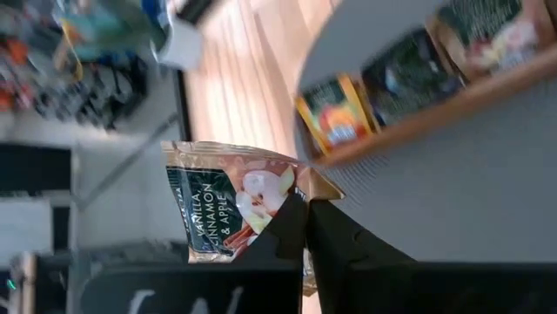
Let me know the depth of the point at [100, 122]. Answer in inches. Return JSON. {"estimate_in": 128.7}
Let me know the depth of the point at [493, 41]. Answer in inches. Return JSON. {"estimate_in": 8.7}
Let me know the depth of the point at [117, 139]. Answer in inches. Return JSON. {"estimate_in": 135.0}
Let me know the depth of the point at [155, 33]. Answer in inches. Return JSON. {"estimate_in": 22.5}
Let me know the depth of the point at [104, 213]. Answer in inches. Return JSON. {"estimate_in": 138.2}
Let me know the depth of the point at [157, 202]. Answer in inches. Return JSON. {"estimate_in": 101.8}
